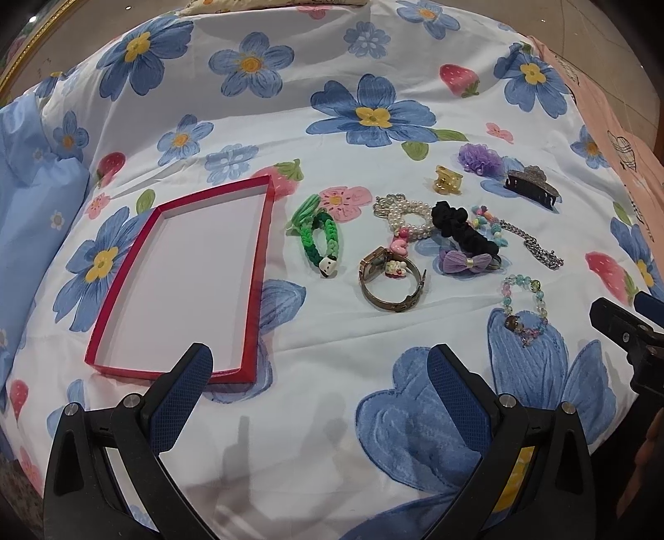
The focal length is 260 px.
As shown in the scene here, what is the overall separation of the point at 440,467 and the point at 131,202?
622 mm

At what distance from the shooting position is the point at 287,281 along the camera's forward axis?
0.249m

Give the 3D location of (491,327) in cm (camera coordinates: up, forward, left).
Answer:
(-4.4, 16.9, -13.8)

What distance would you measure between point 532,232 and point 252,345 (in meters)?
0.341

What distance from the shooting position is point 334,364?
0.181 m

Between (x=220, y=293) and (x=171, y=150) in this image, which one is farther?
(x=171, y=150)

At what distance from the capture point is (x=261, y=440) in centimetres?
14.4

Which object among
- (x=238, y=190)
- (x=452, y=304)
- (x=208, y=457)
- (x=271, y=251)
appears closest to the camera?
(x=208, y=457)

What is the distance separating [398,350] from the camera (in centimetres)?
17.7

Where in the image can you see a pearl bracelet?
(405, 216)

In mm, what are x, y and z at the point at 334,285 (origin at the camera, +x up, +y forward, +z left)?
(-12, 235, -13)

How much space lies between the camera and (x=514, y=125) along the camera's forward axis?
0.419 metres

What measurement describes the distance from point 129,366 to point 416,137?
56.9 centimetres

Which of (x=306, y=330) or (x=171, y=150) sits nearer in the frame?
(x=306, y=330)

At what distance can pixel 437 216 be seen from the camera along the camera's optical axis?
243 mm

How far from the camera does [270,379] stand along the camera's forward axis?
181 mm

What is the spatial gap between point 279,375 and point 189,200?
0.323 meters

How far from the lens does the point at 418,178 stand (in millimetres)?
326

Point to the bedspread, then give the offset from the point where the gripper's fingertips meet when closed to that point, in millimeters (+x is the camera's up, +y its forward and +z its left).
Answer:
(332, 416), offset (-61, 23, -9)
